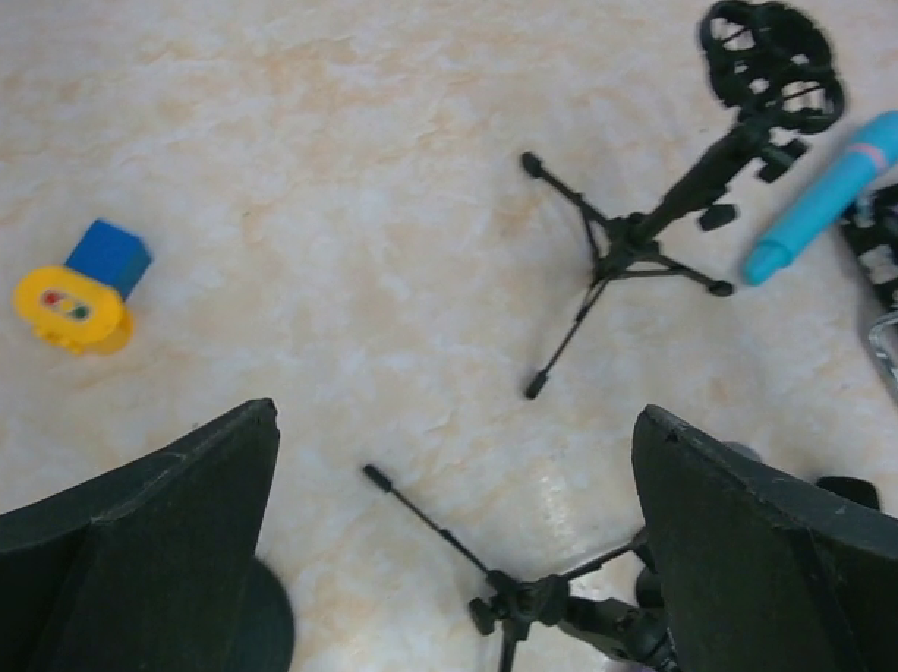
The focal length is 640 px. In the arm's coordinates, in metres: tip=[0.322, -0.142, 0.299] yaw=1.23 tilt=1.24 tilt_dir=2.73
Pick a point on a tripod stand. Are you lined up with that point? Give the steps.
Tripod stand: pixel (608, 624)
Spot straight below the gripper: (365, 521)
Gap right in the image ≈ 0.087 m
Gap up in the image ≈ -0.052 m
Image right, in the arm's axes = (cos(yaw), sin(yaw)) = (cos(1.23), sin(1.23)) = (0.334, 0.942)
Image up, in the arm's axes = (-sin(yaw), cos(yaw)) = (-0.942, 0.334)
Move = gap right · image right + gap up · image up = 0.087 · (0.334, 0.942) + (-0.052) · (-0.942, 0.334) = (0.078, 0.065) m
Target = tip + move = (0.322, -0.142) + (0.078, 0.065) = (0.400, -0.077) m
Length of the move = √(0.078² + 0.065²) = 0.102 m
Lined up (within 0.02 m)? 0.102 ≥ 0.02, so no
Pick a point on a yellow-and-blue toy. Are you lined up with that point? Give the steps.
Yellow-and-blue toy: pixel (73, 295)
Spot straight below the gripper: (365, 521)
Gap right in the image ≈ -0.186 m
Gap up in the image ≈ 0.127 m
Image right, in the arm's axes = (cos(yaw), sin(yaw)) = (cos(1.23), sin(1.23)) = (0.334, 0.942)
Image up, in the arm's axes = (-sin(yaw), cos(yaw)) = (-0.942, 0.334)
Move = gap right · image right + gap up · image up = -0.186 · (0.334, 0.942) + 0.127 · (-0.942, 0.334) = (-0.182, -0.133) m
Target = tip + move = (0.322, -0.142) + (-0.182, -0.133) = (0.140, -0.275) m
Length of the move = √((-0.182)² + (-0.133)²) = 0.225 m
Lined up (within 0.02 m)? 0.225 ≥ 0.02, so no
